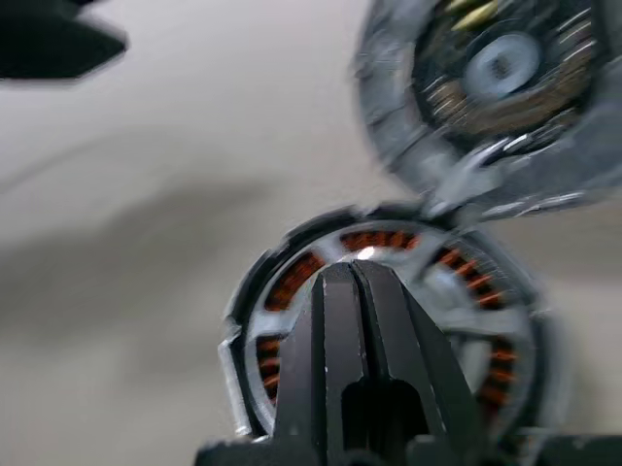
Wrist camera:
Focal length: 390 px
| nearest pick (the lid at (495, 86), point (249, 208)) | lid at (495, 86) |
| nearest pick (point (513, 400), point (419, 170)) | point (513, 400) |
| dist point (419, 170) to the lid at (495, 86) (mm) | 34 |
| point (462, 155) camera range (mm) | 124 |
